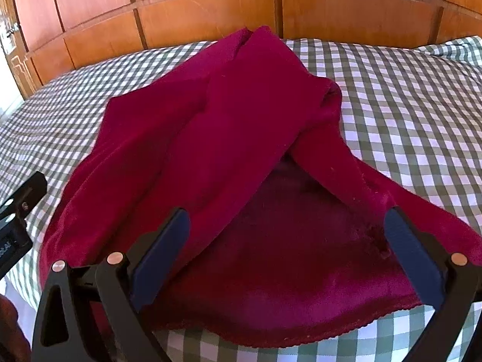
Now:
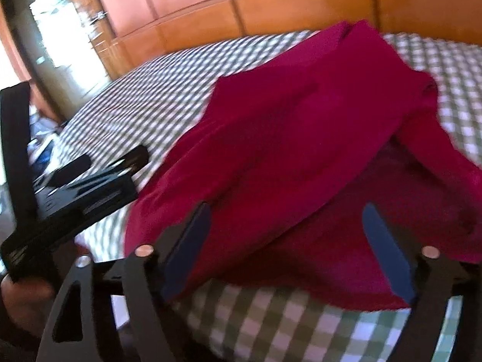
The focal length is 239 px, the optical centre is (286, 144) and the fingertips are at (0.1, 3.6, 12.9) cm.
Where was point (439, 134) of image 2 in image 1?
[337, 145]
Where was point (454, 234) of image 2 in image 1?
[367, 252]
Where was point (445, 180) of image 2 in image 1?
[342, 198]
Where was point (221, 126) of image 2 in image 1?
[114, 151]
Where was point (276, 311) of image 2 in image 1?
[192, 352]
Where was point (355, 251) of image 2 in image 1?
[259, 286]
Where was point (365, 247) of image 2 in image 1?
[269, 280]
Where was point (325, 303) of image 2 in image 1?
[237, 343]
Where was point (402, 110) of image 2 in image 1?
[297, 124]
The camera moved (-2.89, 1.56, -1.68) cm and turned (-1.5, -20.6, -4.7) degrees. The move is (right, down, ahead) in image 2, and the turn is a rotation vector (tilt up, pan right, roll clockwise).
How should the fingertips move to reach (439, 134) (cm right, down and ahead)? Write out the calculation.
Match in image 1: (337, 145)
Lens distortion: too large to triangulate
Estimated depth ≈ 20.1 cm
Right of the camera ≈ 15.1 cm
Down from the camera ≈ -1.0 cm
Offset = (right, down, depth) - fingertips = (15.1, -1.0, 20.1) - (0.1, 3.6, 12.9) = (15.0, -4.6, 7.2) cm
Between the fingers? no
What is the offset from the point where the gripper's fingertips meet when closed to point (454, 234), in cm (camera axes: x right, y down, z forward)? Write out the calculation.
Match in image 1: (367, 252)
Lens distortion: too large to triangulate
Estimated depth ≈ 15.0 cm
Right of the camera ≈ 13.8 cm
Down from the camera ≈ 7.4 cm
Offset = (right, down, depth) - fingertips = (13.8, 7.4, 15.0) - (0.1, 3.6, 12.9) = (13.7, 3.8, 2.1) cm
Between the fingers? no
